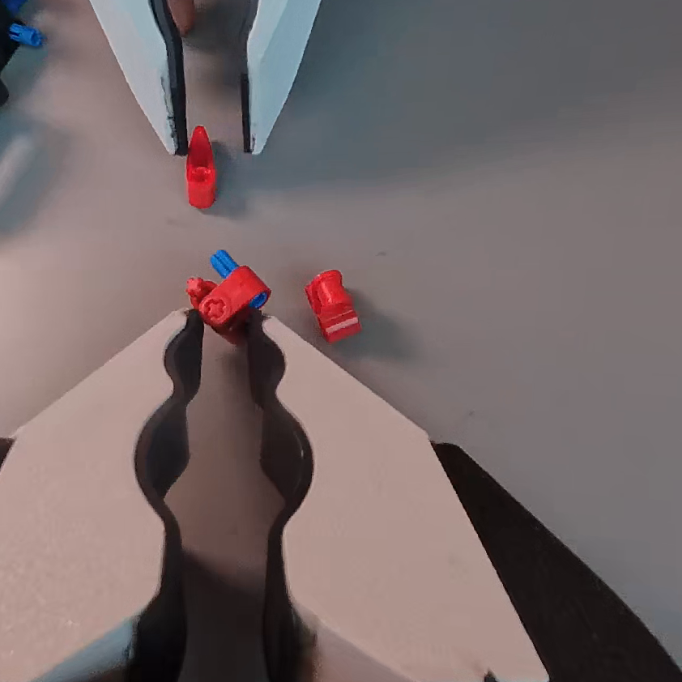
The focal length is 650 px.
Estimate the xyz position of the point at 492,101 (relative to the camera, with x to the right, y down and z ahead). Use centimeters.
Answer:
(3.6, -6.0, 18.2)

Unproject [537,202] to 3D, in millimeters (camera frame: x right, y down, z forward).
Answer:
(44, -32, 172)

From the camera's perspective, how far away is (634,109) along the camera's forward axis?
181 millimetres

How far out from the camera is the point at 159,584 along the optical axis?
0.228 ft

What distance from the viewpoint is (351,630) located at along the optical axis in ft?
0.225

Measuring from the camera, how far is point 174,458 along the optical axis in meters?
0.102

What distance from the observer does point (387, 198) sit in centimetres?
17.3

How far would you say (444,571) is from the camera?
78 millimetres

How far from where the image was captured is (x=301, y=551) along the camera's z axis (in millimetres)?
77

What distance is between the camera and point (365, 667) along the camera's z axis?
0.215ft

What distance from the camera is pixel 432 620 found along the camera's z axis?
2.82 inches

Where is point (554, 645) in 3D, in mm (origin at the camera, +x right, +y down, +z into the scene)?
(21, 32, 71)
